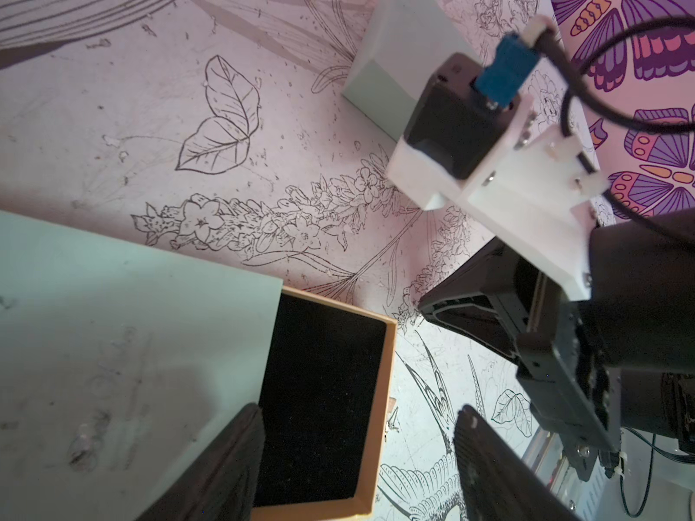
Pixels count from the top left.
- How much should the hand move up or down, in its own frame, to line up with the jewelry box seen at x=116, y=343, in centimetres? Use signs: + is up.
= 2.2
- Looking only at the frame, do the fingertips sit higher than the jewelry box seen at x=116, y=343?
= no
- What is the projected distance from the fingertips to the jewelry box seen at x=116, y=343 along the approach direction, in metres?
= 0.010
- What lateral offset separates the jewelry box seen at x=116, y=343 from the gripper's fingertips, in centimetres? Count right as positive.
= -7.8
